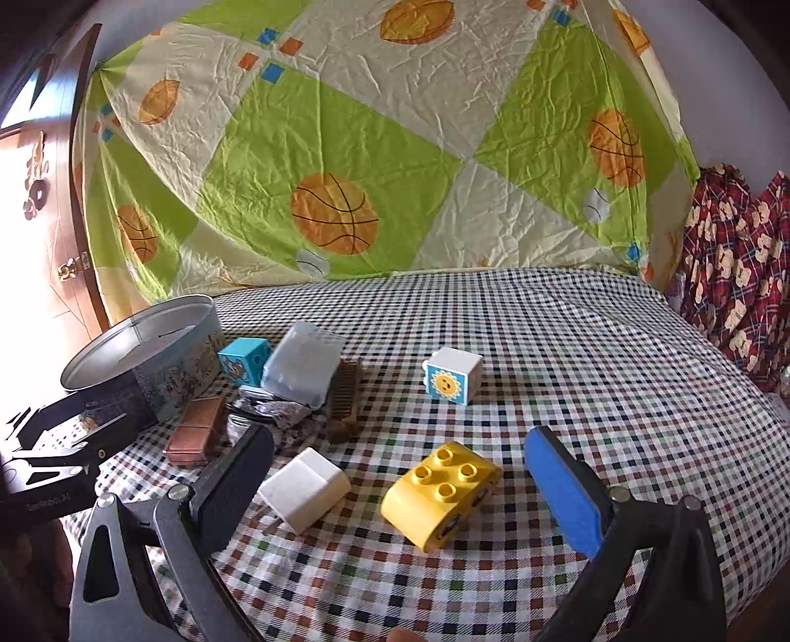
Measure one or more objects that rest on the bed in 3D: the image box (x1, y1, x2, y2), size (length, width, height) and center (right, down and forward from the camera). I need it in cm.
1. yellow toy block: [380, 441, 502, 553]; [5.4, 3.3, 4.1]; [2.4, 9.3, 13.4] cm

